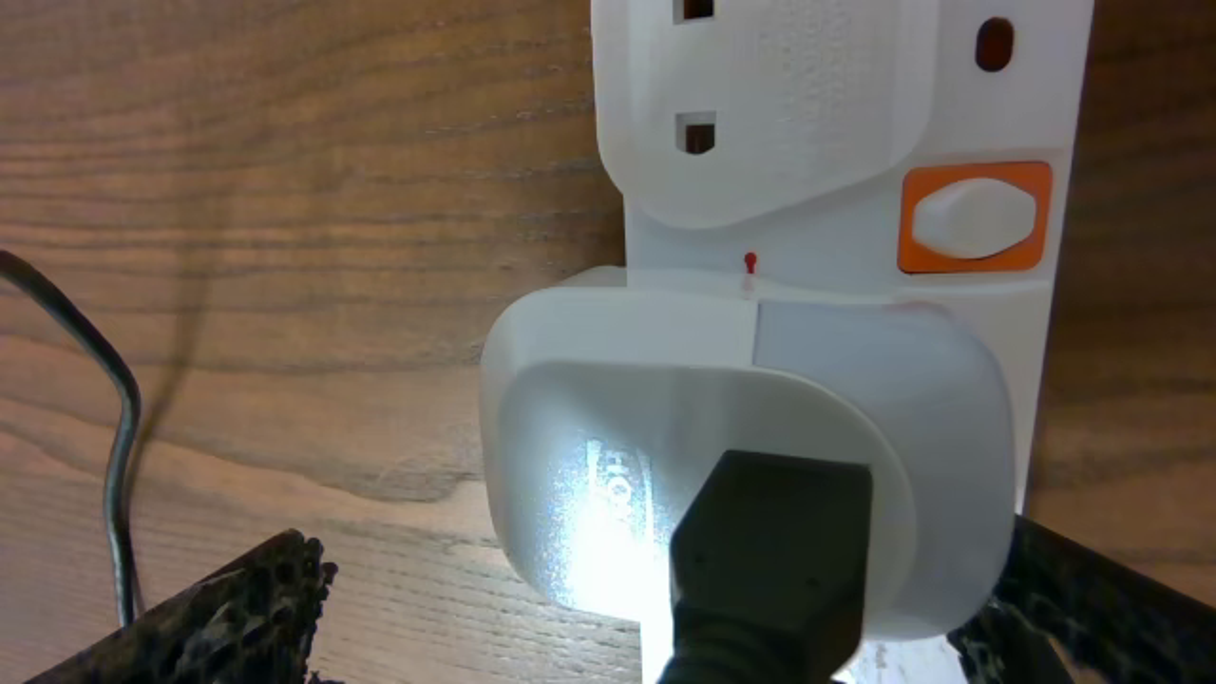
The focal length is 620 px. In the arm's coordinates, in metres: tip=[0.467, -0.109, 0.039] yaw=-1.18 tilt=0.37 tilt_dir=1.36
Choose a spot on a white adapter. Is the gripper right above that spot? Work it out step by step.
White adapter: pixel (741, 403)
Spot straight below the gripper: (600, 565)
Offset right in the image ~ 0.020 m
Offset up in the image ~ 0.033 m
Image right, in the arm's axes = (cos(yaw), sin(yaw)) = (cos(-1.18), sin(-1.18)) = (0.381, -0.925)
Image up, in the arm's axes = (-sin(yaw), cos(yaw)) = (0.925, 0.381)
Move = offset right * image right + offset up * image up = 0.020 * (0.381, -0.925) + 0.033 * (0.925, 0.381) = (0.038, -0.006) m
New position = tip + move = (0.467, -0.109) + (0.038, -0.006) = (0.505, -0.115) m
Distance to move = sqrt(0.038**2 + (-0.006)**2) = 0.038 m
Lined up (within 0.02 m)? 0.038 >= 0.02, so no
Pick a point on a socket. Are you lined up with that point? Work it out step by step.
Socket: pixel (836, 114)
Spot straight below the gripper: (600, 565)
Offset right in the image ~ 0.028 m
Offset up in the image ~ 0.066 m
Image right, in the arm's axes = (cos(yaw), sin(yaw)) = (cos(-1.18), sin(-1.18)) = (0.381, -0.925)
Image up, in the arm's axes = (-sin(yaw), cos(yaw)) = (0.925, 0.381)
Move = offset right * image right + offset up * image up = 0.028 * (0.381, -0.925) + 0.066 * (0.925, 0.381) = (0.072, -0.001) m
New position = tip + move = (0.467, -0.109) + (0.072, -0.001) = (0.539, -0.110) m
Distance to move = sqrt(0.072**2 + (-0.001)**2) = 0.072 m
Lined up (within 0.02 m)? 0.072 >= 0.02, so no
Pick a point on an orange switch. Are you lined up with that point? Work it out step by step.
Orange switch: pixel (973, 213)
Spot straight below the gripper: (600, 565)
Offset right in the image ~ 0.048 m
Offset up in the image ~ 0.054 m
Image right, in the arm's axes = (cos(yaw), sin(yaw)) = (cos(-1.18), sin(-1.18)) = (0.381, -0.925)
Image up, in the arm's axes = (-sin(yaw), cos(yaw)) = (0.925, 0.381)
Move = offset right * image right + offset up * image up = 0.048 * (0.381, -0.925) + 0.054 * (0.925, 0.381) = (0.068, -0.024) m
New position = tip + move = (0.467, -0.109) + (0.068, -0.024) = (0.535, -0.133) m
Distance to move = sqrt(0.068**2 + (-0.024)**2) = 0.072 m
Lined up (within 0.02 m)? 0.072 >= 0.02, so no
